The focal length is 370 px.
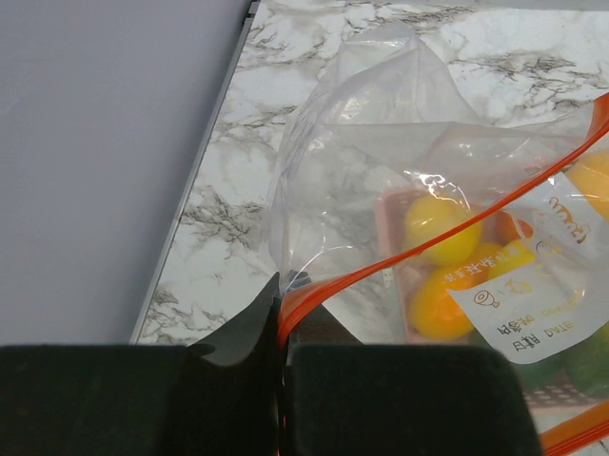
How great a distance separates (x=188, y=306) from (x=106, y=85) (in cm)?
28.0

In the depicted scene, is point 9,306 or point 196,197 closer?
point 9,306

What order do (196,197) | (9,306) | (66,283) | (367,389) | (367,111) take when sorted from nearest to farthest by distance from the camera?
1. (367,389)
2. (367,111)
3. (9,306)
4. (66,283)
5. (196,197)

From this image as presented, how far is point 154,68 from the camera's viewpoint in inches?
18.08

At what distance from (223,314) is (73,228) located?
0.199 m

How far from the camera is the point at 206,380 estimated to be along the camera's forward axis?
0.040 meters

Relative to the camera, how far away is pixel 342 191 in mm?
232

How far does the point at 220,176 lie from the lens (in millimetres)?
520

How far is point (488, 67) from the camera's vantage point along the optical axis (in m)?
0.450

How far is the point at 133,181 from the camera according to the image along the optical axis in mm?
476

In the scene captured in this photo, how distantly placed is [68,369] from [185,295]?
1.605 feet

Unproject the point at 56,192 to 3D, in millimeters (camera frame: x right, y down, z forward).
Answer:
(-263, -43, 387)

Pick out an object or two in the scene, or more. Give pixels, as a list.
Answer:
- large clear crinkly zip-top bag (381, 142)
- thin orange-red zipper strip (447, 234)
- white printed label (533, 313)

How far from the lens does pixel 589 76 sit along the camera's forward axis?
41.6cm

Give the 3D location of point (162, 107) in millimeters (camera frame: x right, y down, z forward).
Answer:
(-192, -165, 488)

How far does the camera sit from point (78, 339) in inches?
18.03

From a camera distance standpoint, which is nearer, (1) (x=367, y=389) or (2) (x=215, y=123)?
(1) (x=367, y=389)
